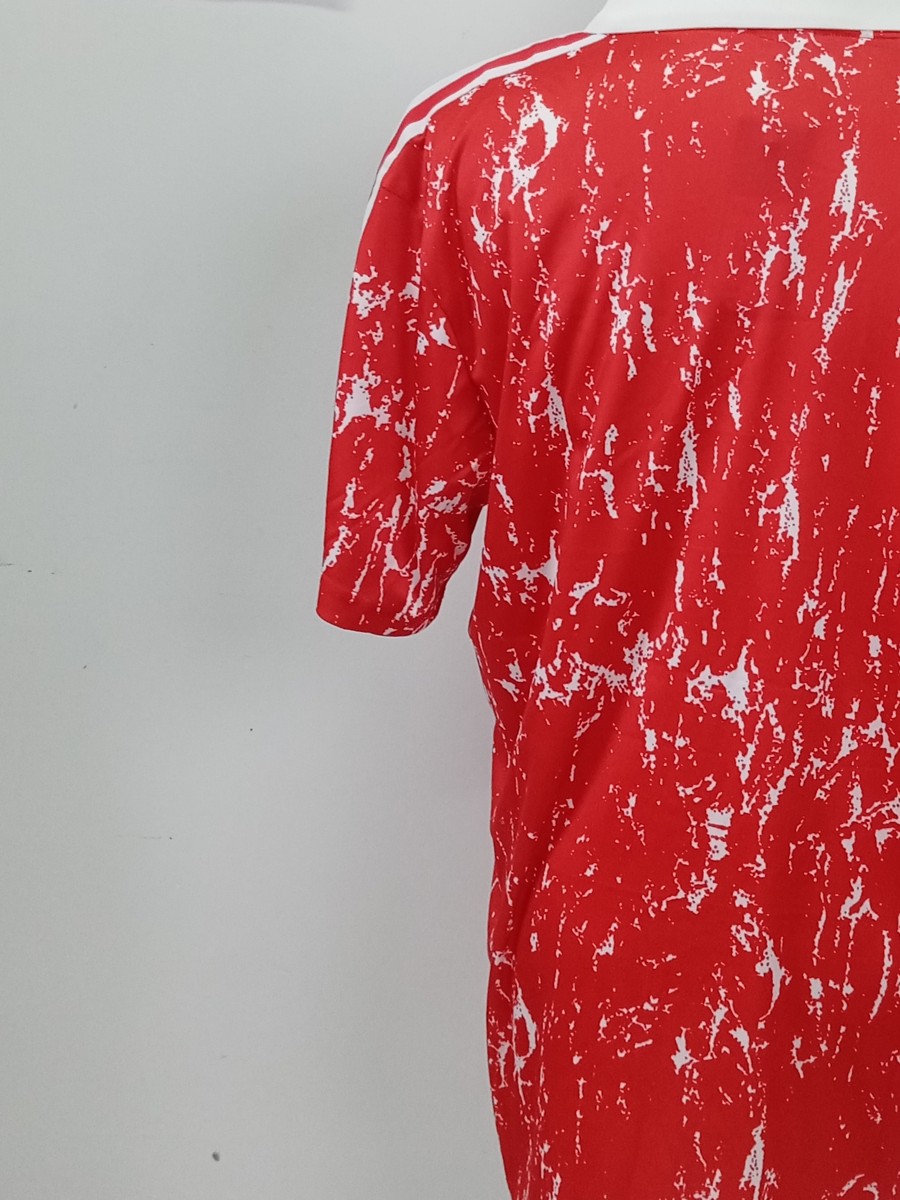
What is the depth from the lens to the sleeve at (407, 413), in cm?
87.0
